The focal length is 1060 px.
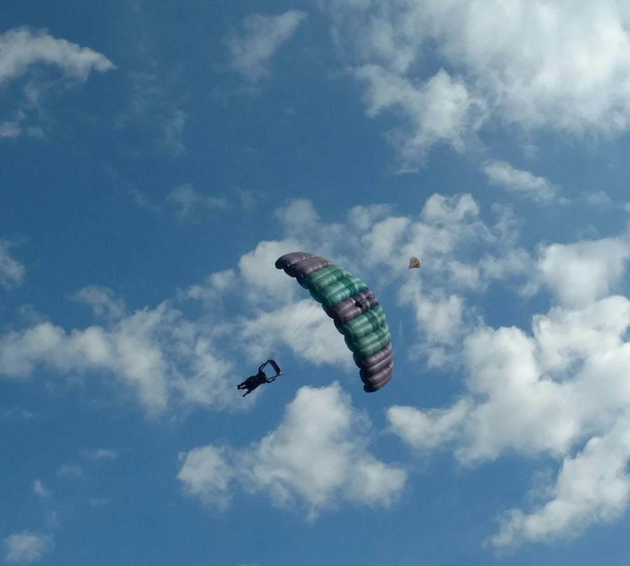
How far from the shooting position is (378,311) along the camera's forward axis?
69.6m

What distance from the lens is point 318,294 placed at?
6750 cm

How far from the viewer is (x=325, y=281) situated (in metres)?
68.1

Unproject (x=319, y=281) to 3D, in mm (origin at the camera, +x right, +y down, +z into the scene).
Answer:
(292, -112, 67812)

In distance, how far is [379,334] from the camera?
6881cm

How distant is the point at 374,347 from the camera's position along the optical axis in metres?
67.9

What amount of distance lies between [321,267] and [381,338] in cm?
606

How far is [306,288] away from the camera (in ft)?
224

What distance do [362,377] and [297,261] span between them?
869 centimetres

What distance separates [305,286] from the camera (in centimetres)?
6800

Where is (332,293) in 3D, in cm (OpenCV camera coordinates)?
(114, 69, 6750)

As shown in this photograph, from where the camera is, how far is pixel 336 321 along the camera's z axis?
219ft

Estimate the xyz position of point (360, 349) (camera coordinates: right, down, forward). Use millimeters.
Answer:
(2863, 4239, 66938)

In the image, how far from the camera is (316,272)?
224 ft
